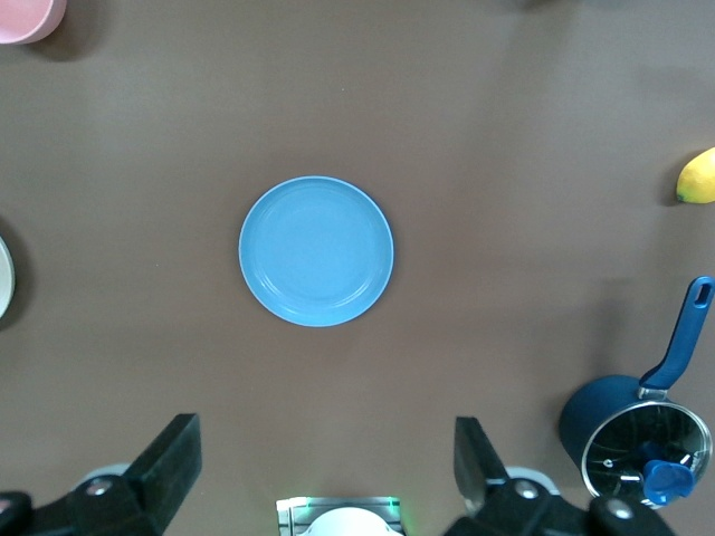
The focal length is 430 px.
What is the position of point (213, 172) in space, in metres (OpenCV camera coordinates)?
(-0.187, -0.124, 0.551)

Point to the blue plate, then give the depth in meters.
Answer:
[316,249], 0.570 meters

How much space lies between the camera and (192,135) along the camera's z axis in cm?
54.0

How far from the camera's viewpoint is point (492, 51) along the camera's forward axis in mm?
520

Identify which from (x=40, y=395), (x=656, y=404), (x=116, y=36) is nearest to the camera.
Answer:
(x=116, y=36)

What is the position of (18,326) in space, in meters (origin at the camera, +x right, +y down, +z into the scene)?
(-0.479, 0.080, 0.600)

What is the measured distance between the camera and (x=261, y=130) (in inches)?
21.23

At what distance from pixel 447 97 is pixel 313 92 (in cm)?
16.5

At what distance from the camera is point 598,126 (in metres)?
0.542

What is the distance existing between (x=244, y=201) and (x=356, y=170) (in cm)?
15.2

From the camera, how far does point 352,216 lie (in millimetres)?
559

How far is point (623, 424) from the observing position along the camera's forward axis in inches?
22.42

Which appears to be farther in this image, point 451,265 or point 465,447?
point 451,265

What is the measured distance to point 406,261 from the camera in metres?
0.584

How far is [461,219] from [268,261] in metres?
0.261

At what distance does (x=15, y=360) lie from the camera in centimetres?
61.2

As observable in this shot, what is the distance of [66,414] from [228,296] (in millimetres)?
314

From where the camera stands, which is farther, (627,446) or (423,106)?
(627,446)
